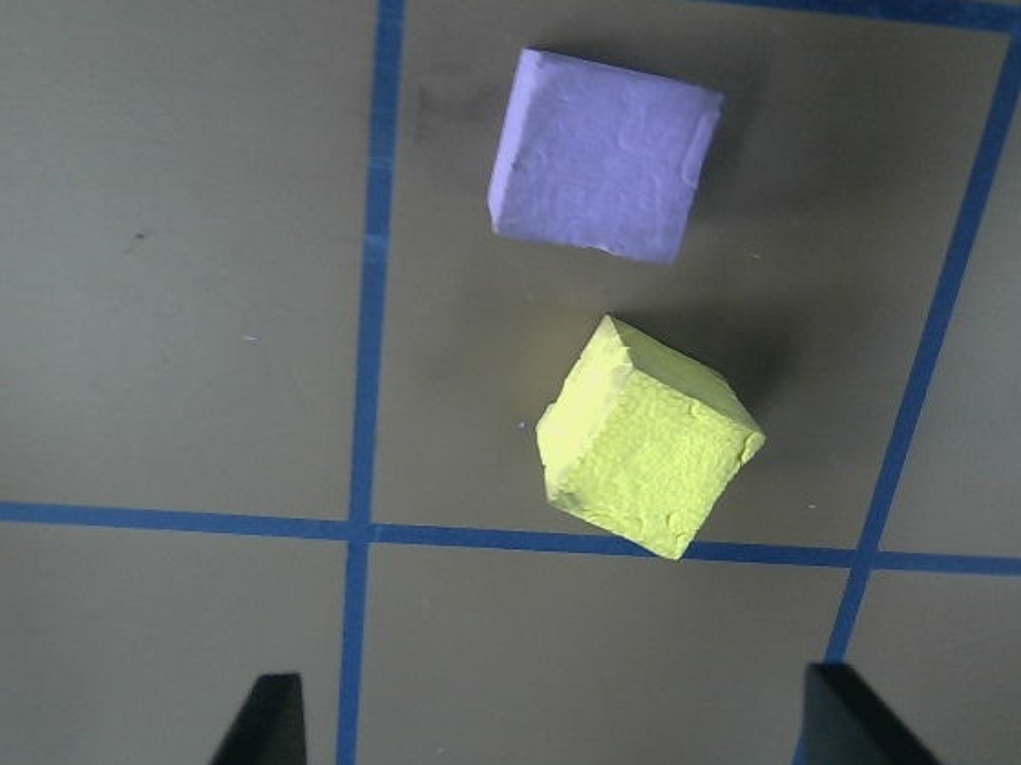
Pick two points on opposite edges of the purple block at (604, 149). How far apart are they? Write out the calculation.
True size ≈ 5.8 cm
Edges: (583, 246), (622, 68)
Size in pixels = √((622 - 583)² + (246 - 68)²) = 182 px
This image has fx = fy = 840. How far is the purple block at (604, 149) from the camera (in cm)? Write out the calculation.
Distance = focal length · true size / size in pixels = 840 · 5.8 / 182 = 26.8 cm
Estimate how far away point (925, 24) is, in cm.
32.0
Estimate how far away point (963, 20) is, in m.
0.320
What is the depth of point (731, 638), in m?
0.425
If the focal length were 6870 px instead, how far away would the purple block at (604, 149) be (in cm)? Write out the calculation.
Distance = focal length · true size / size in pixels = 6870 · 5.8 / 182 = 218.9 cm
